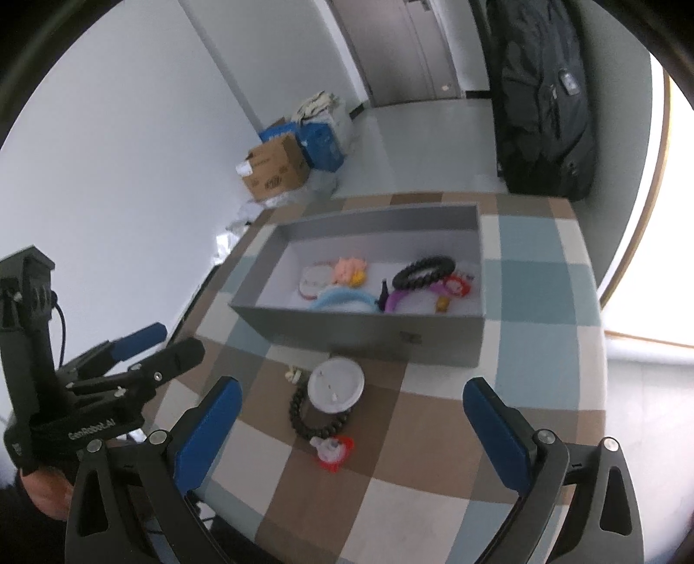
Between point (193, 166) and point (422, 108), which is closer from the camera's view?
point (193, 166)

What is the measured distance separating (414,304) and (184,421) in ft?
0.587

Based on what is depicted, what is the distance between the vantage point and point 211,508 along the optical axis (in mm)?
151

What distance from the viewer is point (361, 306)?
0.224m

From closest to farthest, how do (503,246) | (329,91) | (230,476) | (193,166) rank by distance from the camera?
1. (230,476)
2. (503,246)
3. (193,166)
4. (329,91)

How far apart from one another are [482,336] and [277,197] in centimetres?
116.2

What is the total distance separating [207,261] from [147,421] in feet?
3.114

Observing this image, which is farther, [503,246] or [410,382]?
[503,246]

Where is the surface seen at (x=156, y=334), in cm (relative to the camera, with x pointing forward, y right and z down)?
(18.6, -17.3, 2.9)

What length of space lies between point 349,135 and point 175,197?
105.7cm

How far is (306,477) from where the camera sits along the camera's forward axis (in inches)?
6.11

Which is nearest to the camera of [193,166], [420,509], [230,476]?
[420,509]

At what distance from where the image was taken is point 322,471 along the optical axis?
0.155 metres

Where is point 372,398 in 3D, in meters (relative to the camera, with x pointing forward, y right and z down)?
(0.178, 0.013, 0.067)

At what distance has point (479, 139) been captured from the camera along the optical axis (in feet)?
3.792

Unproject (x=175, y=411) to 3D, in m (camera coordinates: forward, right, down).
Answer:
(0.225, -0.194, 0.120)

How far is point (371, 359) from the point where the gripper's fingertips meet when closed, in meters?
0.068

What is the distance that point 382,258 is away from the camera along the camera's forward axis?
0.794 feet

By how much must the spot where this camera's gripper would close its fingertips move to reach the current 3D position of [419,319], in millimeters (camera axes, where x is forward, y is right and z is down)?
(4, 32, -27)

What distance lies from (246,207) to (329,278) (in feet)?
3.530

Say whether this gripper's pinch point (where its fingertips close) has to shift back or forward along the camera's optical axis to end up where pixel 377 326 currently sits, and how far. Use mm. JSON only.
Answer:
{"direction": "forward", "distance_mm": 22}

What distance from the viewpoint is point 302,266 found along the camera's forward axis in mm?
278

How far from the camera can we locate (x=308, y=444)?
0.171 m

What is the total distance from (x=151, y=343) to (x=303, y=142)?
1.224 m

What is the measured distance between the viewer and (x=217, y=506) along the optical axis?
0.498 feet

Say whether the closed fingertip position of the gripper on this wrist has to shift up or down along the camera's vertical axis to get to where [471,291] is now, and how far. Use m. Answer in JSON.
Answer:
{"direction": "up", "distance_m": 0.044}

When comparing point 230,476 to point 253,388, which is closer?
point 230,476
